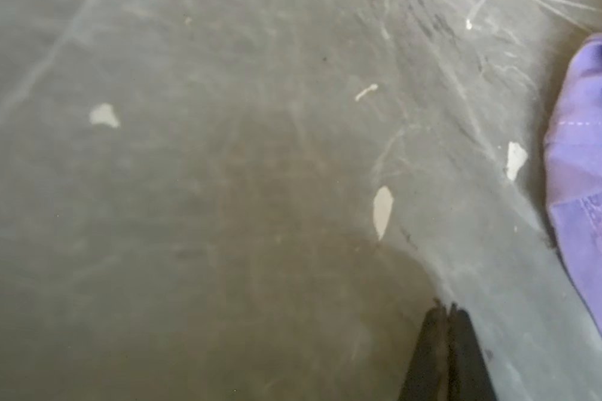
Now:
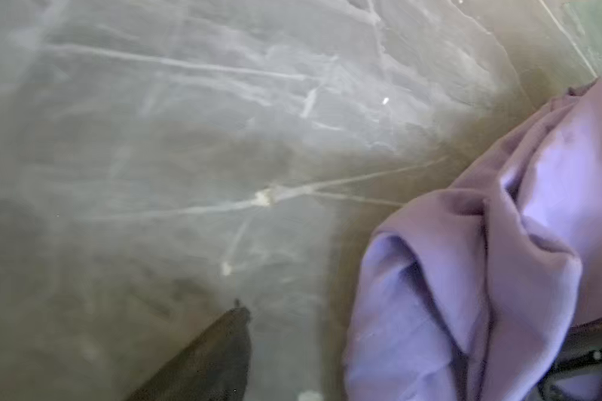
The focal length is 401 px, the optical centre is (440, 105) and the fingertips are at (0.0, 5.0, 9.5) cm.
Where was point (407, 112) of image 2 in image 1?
out of view
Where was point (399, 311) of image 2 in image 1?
[599, 118]
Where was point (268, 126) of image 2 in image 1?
out of view
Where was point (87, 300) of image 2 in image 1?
[385, 1]
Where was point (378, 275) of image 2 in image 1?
[584, 76]
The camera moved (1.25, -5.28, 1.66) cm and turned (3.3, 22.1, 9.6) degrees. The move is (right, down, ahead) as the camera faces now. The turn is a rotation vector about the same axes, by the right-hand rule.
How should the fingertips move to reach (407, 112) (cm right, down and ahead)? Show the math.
Same point in image 1: out of view, so can't triangulate
Depth ≈ 16.8 cm
Right of the camera = (x - centre x) · depth / focal length = (407 - 440) · 16.8 / 401 = -1.4 cm
Down from the camera = (y - centre y) · depth / focal length = (112 - 105) · 16.8 / 401 = 0.3 cm
From the fingertips = (right, down, depth) - fingertips = (-1.4, 0.3, 16.8) - (0.0, 5.0, 9.5) = (-1.4, -4.7, 7.3) cm
Between the fingers? no
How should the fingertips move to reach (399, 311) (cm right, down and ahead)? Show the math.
Same point in image 1: (599, 118)
Lens distortion: small
Corrected for the turn = (599, 118) rotated by (-3.3, -22.1, -9.6) degrees = (439, 127)
Shift in y = 127 - 311 = -184 px
Pixels from centre = 127 - 105 = 22 px
Depth = (focal length · move down - pixels from centre · move ahead) / shift = (401 · (-5.28) - 22 · 1.66) / (-184) = (-2117.28 - 36.52) / (-184) = -2153.8 / (-184) = 11.7 cm
Right of the camera ≈ -1.2 cm
Down from the camera ≈ 5.6 cm
From the fingertips = (right, down, depth) - fingertips = (-1.2, 5.6, 11.7) - (0.0, 5.0, 9.5) = (-1.2, 0.6, 2.2) cm
Between the fingers? no
